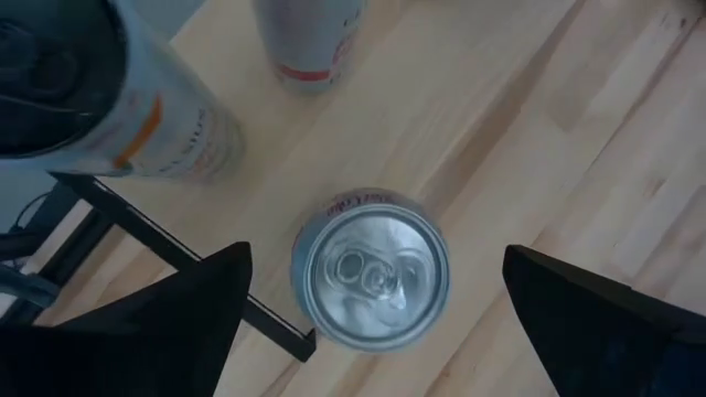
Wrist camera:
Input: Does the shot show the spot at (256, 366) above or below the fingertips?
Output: Below.
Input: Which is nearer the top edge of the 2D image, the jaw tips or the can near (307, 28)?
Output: The can near (307, 28).
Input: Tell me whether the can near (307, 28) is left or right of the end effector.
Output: Left.
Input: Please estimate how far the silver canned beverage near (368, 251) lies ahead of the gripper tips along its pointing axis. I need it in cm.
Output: About 1.8 cm.
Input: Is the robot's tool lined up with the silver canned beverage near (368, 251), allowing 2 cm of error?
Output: Yes.
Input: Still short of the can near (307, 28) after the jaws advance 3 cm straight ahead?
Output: Yes.
